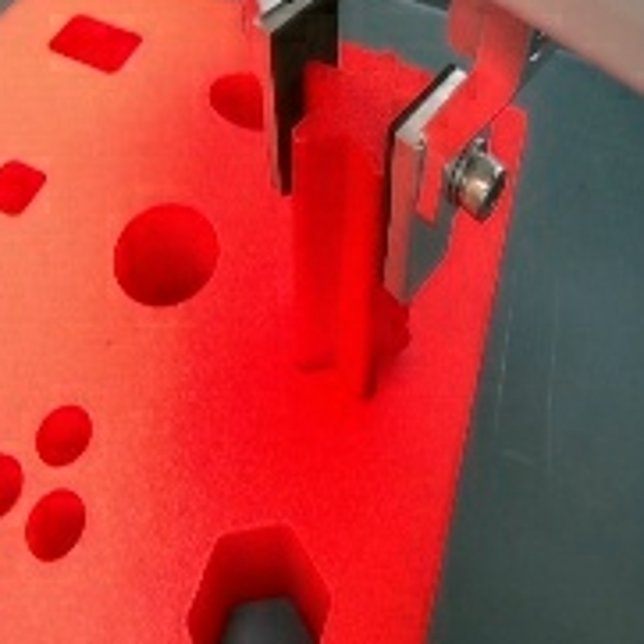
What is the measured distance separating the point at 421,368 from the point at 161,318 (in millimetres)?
80

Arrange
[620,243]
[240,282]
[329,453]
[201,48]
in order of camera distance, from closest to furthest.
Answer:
[329,453] → [240,282] → [201,48] → [620,243]

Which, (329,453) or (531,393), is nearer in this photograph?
(329,453)

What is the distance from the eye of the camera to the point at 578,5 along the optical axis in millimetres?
67

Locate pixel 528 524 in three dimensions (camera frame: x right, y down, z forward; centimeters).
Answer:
(7.4, 5.5, 19.8)

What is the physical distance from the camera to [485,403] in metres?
0.221

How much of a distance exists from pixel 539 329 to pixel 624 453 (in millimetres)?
51

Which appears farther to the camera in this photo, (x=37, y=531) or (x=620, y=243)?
(x=620, y=243)

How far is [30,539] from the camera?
0.456 feet

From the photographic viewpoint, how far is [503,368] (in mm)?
230

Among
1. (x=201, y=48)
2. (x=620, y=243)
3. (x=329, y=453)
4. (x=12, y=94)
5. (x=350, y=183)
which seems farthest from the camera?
(x=620, y=243)

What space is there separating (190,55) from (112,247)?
0.085 metres

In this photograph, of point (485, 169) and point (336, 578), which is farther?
point (336, 578)

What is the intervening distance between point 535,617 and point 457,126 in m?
0.138

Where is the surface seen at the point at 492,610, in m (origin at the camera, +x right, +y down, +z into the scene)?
(0.057, 0.072, 0.184)

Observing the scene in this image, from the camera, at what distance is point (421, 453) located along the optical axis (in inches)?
6.11

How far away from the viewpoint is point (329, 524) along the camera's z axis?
5.67 inches

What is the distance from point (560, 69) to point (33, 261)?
0.299 m

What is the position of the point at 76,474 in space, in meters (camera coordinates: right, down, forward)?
(-0.065, 0.030, 0.146)

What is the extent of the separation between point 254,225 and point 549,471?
130 millimetres

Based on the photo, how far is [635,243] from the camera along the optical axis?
26.8 centimetres

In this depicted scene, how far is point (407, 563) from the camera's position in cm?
14.0

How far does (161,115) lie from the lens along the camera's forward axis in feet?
0.707
